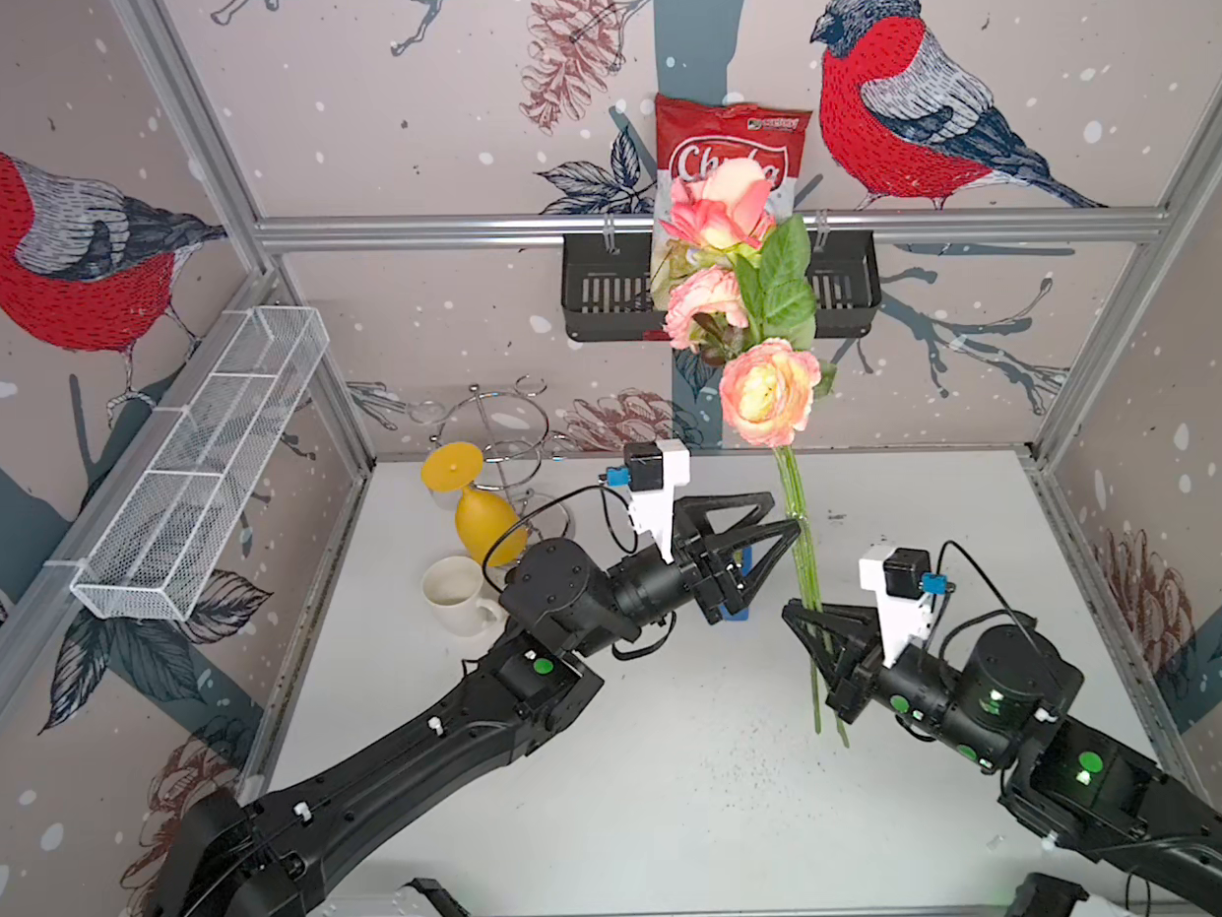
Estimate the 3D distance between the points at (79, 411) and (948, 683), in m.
0.846
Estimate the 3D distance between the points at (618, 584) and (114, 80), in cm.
75.1
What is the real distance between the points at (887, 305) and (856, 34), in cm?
37.0
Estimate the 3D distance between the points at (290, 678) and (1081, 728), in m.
0.978
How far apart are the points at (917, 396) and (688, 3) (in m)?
0.675
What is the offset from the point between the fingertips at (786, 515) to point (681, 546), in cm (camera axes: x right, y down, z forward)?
-8.8, 2.4, -2.9
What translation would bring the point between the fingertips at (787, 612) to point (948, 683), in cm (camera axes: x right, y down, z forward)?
11.8, 4.7, -7.1
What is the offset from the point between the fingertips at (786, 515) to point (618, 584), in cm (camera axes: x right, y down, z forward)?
-13.8, 5.5, -2.3
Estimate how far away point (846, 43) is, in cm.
82.0
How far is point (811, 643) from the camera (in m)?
0.632
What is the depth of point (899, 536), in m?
1.127
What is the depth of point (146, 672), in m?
0.780
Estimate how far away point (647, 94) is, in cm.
85.6
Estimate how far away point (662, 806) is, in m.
0.855
